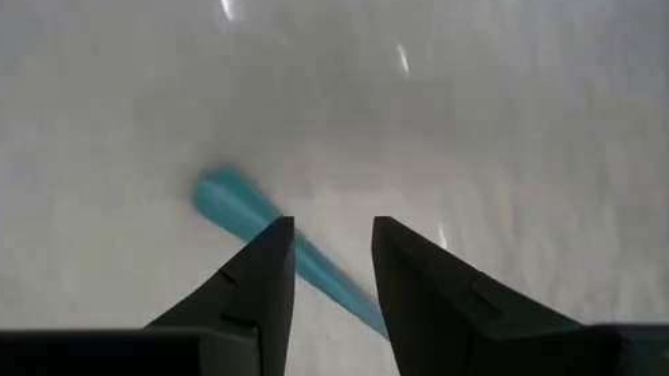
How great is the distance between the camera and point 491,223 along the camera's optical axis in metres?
0.159

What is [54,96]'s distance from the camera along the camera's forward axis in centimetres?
13.3

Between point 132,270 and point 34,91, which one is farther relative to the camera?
point 132,270

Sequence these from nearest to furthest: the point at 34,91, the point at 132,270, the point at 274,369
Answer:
the point at 274,369 → the point at 34,91 → the point at 132,270

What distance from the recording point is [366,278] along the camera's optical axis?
162mm

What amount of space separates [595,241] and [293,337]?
117 mm

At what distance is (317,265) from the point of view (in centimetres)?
15.9

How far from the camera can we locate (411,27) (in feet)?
0.448

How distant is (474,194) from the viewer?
0.155m

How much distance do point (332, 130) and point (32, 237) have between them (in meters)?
0.113

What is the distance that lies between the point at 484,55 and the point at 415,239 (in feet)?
0.249

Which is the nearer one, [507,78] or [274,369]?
[274,369]

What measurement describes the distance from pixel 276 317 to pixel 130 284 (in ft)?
0.373

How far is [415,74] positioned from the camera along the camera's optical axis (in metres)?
0.141

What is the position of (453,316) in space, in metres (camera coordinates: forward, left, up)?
(0.069, -0.018, -0.020)

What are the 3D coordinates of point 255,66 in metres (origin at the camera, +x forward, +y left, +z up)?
(0.137, 0.025, 0.039)

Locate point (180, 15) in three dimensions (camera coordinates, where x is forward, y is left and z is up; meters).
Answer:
(0.129, 0.047, 0.053)

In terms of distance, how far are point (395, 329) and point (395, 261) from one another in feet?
0.048

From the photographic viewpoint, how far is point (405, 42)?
0.138 meters

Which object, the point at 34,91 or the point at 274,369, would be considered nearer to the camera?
the point at 274,369

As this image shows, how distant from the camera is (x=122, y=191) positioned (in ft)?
0.479

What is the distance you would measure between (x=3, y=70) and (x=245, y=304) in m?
0.125

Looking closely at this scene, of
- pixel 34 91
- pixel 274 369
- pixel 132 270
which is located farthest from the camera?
pixel 132 270
